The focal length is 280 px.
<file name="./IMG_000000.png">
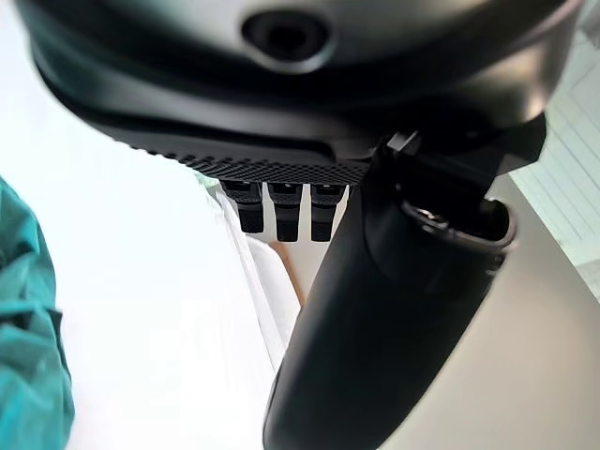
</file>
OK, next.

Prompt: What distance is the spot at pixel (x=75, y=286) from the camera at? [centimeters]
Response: 28.3 centimeters.

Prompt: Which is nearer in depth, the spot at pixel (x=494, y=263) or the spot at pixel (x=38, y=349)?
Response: The spot at pixel (x=494, y=263).

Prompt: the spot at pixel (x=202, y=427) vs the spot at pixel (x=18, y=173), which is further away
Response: The spot at pixel (x=202, y=427).

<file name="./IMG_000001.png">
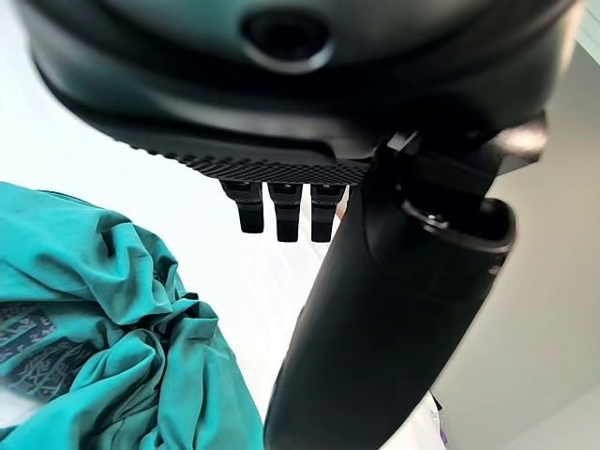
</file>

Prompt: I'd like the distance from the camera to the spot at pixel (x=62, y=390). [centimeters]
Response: 16.0 centimeters.

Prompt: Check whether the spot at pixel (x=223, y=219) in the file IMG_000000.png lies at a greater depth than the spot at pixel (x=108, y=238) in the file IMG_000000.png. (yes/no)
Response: Yes.

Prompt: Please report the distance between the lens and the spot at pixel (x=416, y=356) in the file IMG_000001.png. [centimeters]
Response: 6.6 centimeters.

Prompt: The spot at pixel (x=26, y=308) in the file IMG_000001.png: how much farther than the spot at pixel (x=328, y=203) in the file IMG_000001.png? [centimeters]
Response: 2.3 centimeters.

